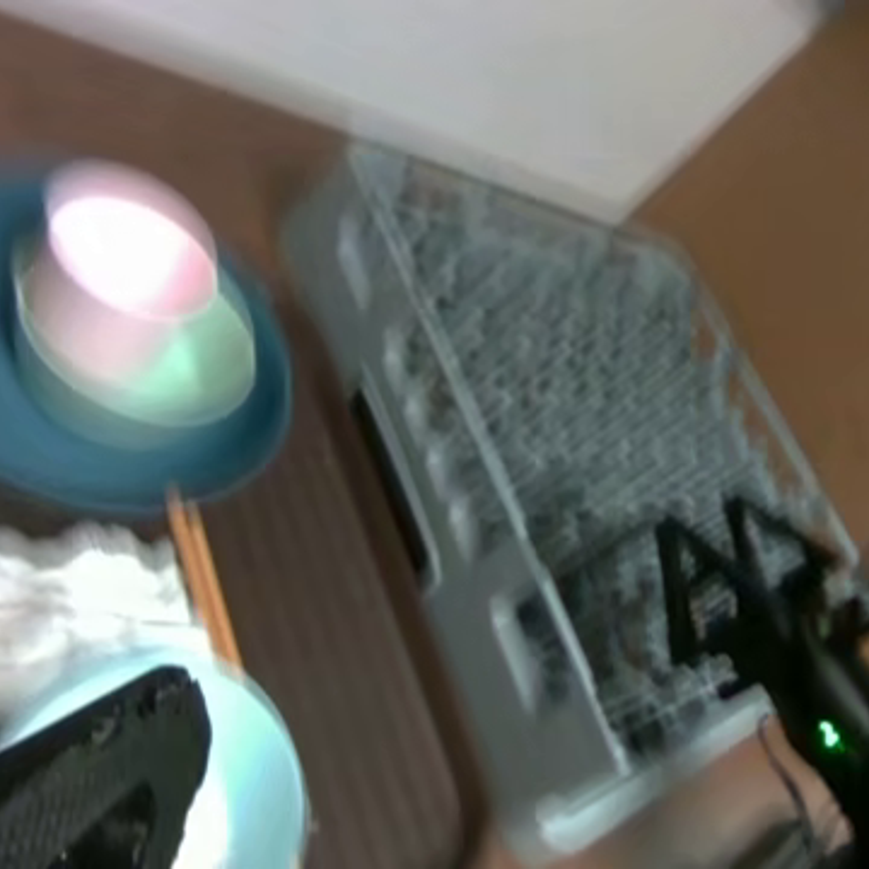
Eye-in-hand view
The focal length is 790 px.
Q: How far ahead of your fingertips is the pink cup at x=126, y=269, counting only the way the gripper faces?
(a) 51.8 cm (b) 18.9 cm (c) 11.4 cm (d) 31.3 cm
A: d
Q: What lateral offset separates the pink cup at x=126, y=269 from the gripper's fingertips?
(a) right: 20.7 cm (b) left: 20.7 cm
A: b
